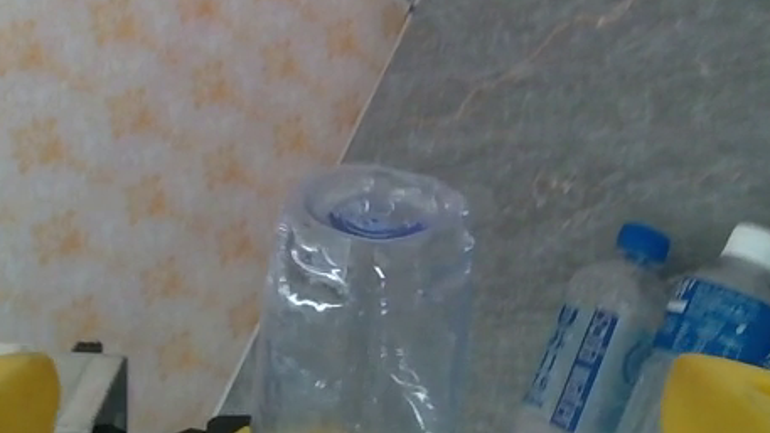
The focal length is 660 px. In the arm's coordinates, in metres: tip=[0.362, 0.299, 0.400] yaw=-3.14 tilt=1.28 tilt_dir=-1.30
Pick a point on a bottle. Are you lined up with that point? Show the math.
Bottle: at (614, 302)
Going straight down, the gripper lands: below the image
Gap right in the image ≈ -0.069 m
Gap up in the image ≈ 0.160 m
Image right, in the arm's axes = (cos(yaw), sin(yaw)) = (cos(-3.14), sin(-3.14)) = (-1.000, -0.002)
Image up, in the arm's axes = (-sin(yaw), cos(yaw)) = (0.002, -1.000)
Move = gap right × image right + gap up × image up = -0.069 × (-1.000, -0.002) + 0.160 × (0.002, -1.000) = (0.069, -0.160) m
New position = tip + move = (0.362, 0.299) + (0.069, -0.160) = (0.431, 0.139) m
Distance to move = √(0.069² + (-0.160)²) = 0.174 m
Lined up (within 0.02 m)? 0.174 ≥ 0.02, so no
